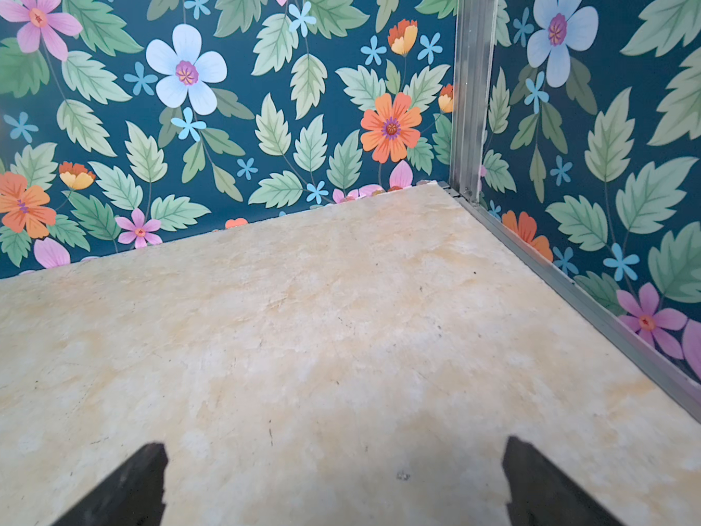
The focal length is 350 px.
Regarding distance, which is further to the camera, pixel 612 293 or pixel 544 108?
pixel 544 108

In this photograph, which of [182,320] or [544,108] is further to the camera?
[544,108]

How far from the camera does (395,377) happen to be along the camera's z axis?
0.261 metres

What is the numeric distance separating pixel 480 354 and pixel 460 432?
65 millimetres

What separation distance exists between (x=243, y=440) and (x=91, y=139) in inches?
15.79

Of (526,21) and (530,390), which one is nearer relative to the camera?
(530,390)

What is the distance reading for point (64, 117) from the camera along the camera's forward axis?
39.5cm

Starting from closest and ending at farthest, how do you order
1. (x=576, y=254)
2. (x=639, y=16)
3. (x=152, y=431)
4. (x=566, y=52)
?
(x=152, y=431)
(x=639, y=16)
(x=566, y=52)
(x=576, y=254)

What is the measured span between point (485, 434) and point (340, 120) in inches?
14.85

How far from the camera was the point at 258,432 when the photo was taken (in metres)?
0.233

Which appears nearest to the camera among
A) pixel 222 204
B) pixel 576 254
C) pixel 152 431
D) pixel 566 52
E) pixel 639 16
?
pixel 152 431

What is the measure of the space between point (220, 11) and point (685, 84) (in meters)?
0.423

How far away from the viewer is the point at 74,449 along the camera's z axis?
233mm

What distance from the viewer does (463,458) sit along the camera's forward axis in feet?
0.693

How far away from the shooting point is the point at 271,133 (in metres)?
0.452

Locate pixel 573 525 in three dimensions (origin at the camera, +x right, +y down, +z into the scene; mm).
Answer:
(42, 47, 70)

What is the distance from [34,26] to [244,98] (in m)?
0.226

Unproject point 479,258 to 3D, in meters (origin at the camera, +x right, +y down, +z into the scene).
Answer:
(0.131, -0.004, 0.372)

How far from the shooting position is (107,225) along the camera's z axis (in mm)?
463

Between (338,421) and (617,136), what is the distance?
0.320 metres

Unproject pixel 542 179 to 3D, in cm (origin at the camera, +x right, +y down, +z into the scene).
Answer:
(21.1, -8.7, 40.7)

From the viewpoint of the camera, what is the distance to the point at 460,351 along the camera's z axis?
27.5 centimetres

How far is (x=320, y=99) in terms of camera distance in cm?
44.6
